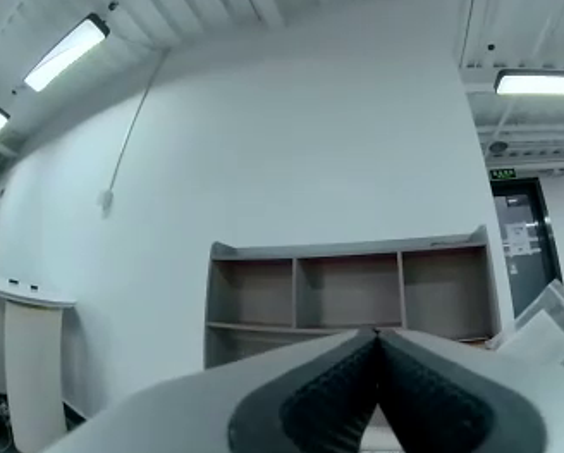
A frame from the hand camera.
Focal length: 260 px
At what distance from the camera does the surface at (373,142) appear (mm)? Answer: 921 mm
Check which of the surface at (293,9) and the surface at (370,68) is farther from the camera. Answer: the surface at (293,9)
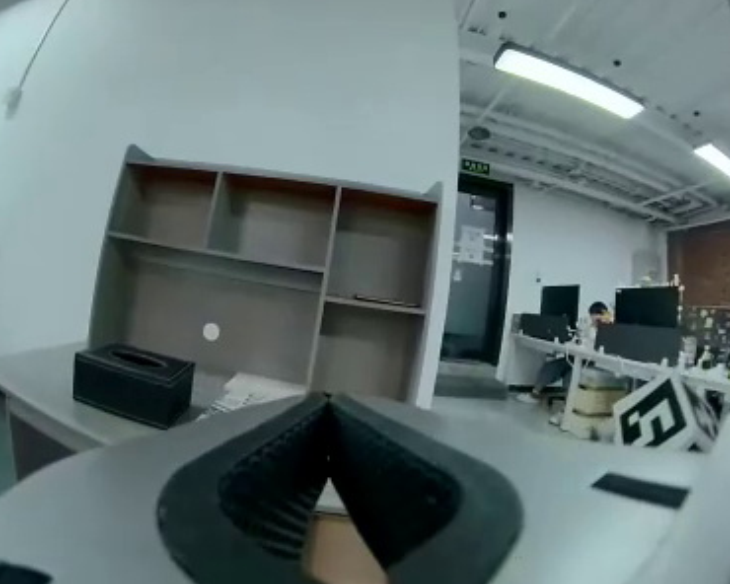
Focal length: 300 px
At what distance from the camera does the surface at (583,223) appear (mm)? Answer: 3606 mm
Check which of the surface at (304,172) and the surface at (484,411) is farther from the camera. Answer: the surface at (484,411)
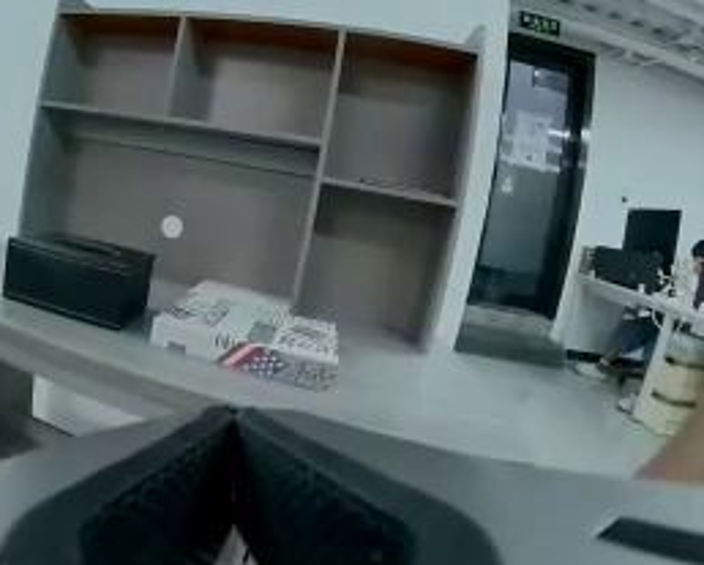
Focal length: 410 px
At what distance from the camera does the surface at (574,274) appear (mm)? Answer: 3438 mm
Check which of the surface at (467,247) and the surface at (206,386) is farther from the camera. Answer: the surface at (467,247)
